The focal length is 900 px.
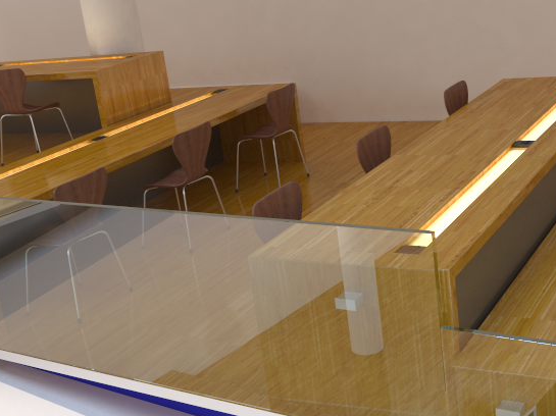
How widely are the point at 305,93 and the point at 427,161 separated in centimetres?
418

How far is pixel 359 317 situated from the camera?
9.88 feet

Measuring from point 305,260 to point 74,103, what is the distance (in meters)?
4.63

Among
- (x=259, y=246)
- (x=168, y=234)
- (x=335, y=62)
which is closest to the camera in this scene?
(x=259, y=246)

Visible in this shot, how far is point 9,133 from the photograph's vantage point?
25.3 ft

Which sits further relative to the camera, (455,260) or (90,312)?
(90,312)

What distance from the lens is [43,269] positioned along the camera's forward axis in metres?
3.90

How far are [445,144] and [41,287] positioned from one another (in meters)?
2.03

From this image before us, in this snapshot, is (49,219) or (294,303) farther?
(49,219)

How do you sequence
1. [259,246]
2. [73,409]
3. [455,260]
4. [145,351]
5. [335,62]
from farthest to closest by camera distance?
[335,62], [73,409], [145,351], [259,246], [455,260]

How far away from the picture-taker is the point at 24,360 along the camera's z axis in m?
4.19

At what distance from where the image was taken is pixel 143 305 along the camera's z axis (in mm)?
3607

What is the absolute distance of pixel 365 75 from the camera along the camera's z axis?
7.90 metres

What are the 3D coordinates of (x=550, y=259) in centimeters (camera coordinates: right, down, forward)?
(111, 21, 368)

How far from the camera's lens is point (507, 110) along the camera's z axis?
4.96 m

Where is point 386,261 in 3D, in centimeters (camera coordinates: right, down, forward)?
(34, 17, 288)

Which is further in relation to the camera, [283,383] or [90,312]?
[90,312]

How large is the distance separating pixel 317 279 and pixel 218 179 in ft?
12.4

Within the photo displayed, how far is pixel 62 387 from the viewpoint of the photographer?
4214 mm

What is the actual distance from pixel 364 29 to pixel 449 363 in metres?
5.30

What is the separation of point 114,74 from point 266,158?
146cm

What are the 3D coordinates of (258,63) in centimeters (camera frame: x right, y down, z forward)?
(-18, -134, 840)

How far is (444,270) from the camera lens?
2.91 m
